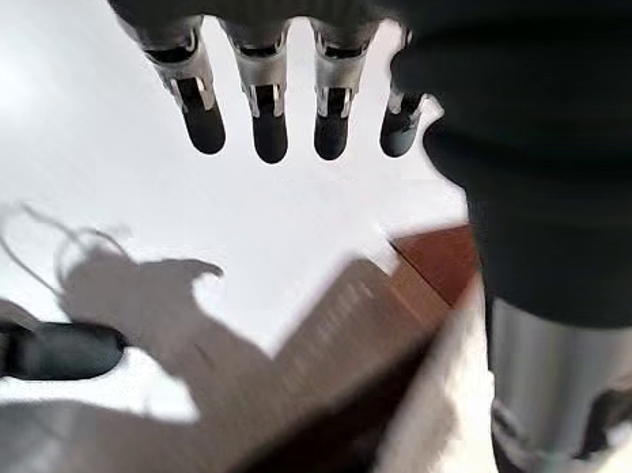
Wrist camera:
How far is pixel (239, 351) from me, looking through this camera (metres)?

0.53

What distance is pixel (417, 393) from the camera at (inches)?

9

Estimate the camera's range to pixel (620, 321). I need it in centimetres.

7

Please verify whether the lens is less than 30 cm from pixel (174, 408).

no

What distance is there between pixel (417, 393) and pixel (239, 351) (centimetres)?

35

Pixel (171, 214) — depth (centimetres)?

52

